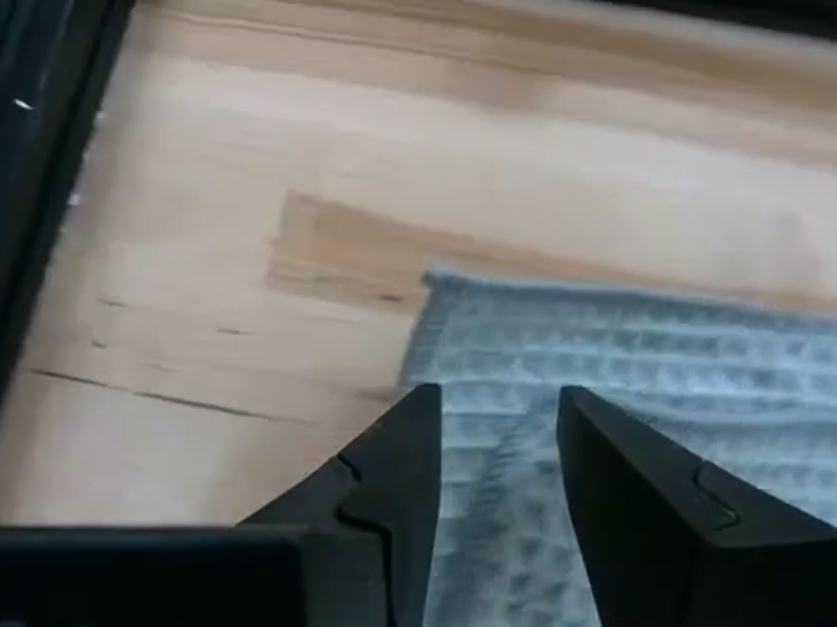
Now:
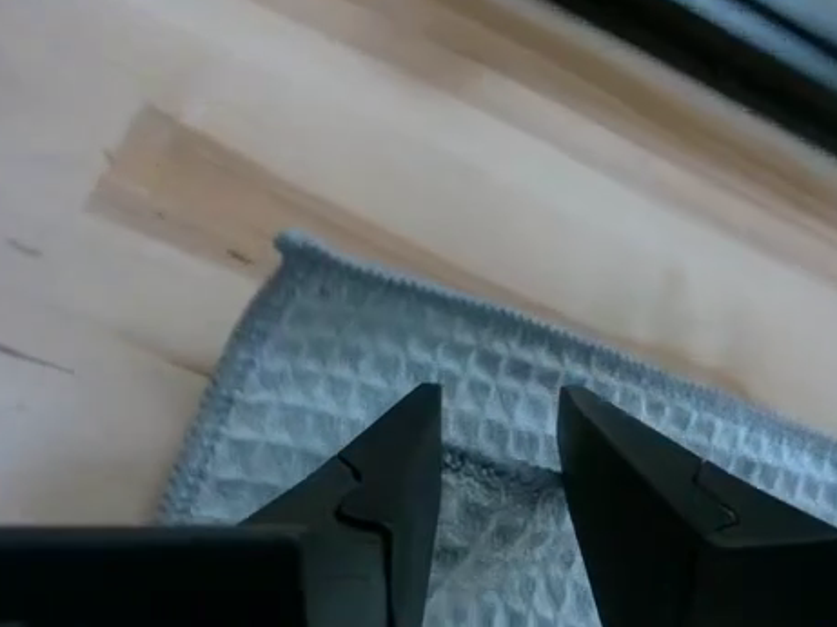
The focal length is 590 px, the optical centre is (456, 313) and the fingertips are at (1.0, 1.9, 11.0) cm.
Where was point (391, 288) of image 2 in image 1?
[524, 295]
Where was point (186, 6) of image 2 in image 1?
[299, 103]
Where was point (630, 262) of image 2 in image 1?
[742, 220]
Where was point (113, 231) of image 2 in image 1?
[288, 300]
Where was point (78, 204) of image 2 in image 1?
[257, 285]
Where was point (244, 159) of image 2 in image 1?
[376, 216]
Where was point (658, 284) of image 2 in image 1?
[775, 235]
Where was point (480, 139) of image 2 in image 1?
[568, 144]
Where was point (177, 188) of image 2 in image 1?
[330, 253]
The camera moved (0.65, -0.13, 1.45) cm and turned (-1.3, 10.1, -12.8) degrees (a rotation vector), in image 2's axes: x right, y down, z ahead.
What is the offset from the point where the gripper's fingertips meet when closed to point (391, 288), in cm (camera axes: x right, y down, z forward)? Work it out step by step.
In image 1: (524, 295)
Lens distortion: small
With the camera's turn undone = (524, 295) rotated by (1.3, -10.1, 12.8) degrees = (424, 286)
Parallax in x = 424 - 391 = 33 px
Pixels from centre = 424 - 456 = -32 px
Depth = (focal length * move right - pixels from centre * move ahead) / parallax = (590 * 0.65 - (-32) * 1.45) / 33 = (383.5 - (-46.4)) / 33 = 429.9 / 33 = 13.0 cm
Right of the camera = (x - centre x) * depth / focal length = (391 - 456) * 13.0 / 590 = -1.4 cm
Down from the camera = (y - centre y) * depth / focal length = (288 - 313) * 13.0 / 590 = -0.6 cm
From the fingertips = (right, down, depth) - fingertips = (-1.4, -0.6, 13.0) - (1.0, 1.9, 11.0) = (-2.4, -2.5, 2.0) cm
Is that point where the fingertips would close? no
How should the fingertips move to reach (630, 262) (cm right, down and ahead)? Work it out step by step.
In image 1: (742, 220)
Lens distortion: small
With the camera's turn undone = (742, 220) rotated by (1.3, -10.1, 12.8) degrees = (637, 263)
Parallax in x = 637 - 630 = 7 px, too small to triangulate
Estimated depth ~ 14.5 cm
Right of the camera = (x - centre x) * depth / focal length = (630 - 456) * 14.5 / 590 = 4.3 cm
Down from the camera = (y - centre y) * depth / focal length = (262 - 313) * 14.5 / 590 = -1.3 cm
From the fingertips = (right, down, depth) - fingertips = (4.3, -1.3, 14.5) - (1.0, 1.9, 11.0) = (3.3, -3.2, 3.5) cm
Is that point where the fingertips would close? no
